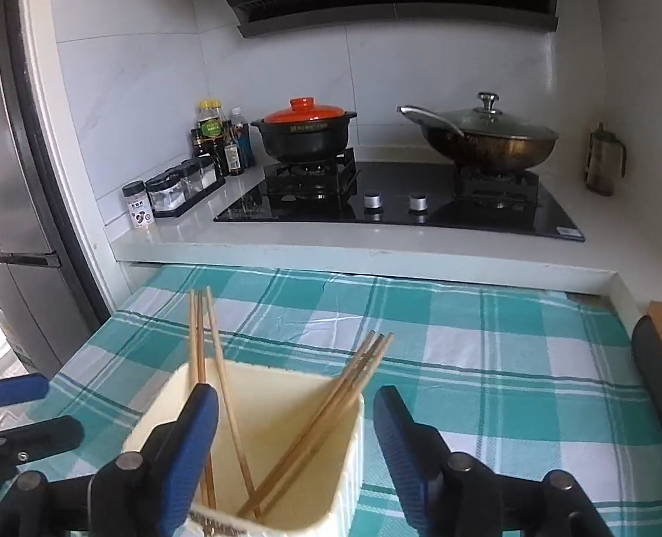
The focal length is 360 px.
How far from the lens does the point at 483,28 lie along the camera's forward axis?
0.780 meters

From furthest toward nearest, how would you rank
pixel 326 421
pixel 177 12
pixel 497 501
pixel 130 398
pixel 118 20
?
pixel 177 12
pixel 118 20
pixel 130 398
pixel 326 421
pixel 497 501

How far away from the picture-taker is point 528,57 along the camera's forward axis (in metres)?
0.784

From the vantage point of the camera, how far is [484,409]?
35.9 centimetres

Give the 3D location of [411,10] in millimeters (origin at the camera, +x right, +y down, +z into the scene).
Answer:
(226, -671, 745)

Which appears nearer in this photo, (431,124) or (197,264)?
(431,124)

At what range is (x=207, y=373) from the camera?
0.931 ft

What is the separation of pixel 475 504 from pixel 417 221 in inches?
23.85

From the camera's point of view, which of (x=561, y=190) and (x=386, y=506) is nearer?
(x=386, y=506)

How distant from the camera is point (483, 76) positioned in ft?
2.809

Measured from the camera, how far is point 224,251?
653mm

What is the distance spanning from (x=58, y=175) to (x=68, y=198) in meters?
0.058

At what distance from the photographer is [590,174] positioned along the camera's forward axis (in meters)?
0.799

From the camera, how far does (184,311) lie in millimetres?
568

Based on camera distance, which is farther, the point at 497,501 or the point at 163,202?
the point at 163,202

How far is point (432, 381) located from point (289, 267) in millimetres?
330

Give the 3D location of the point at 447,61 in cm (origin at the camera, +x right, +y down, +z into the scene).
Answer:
(34.3, -58.8, 86.4)

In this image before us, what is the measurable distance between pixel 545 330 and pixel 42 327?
1.470m

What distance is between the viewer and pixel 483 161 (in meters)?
0.636

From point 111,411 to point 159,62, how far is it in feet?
3.007

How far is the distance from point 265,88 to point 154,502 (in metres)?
1.166

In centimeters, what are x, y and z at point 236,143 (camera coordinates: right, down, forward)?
(-28.2, -38.9, 103.6)

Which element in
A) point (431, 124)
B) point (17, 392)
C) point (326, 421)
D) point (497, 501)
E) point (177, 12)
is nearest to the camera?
point (497, 501)
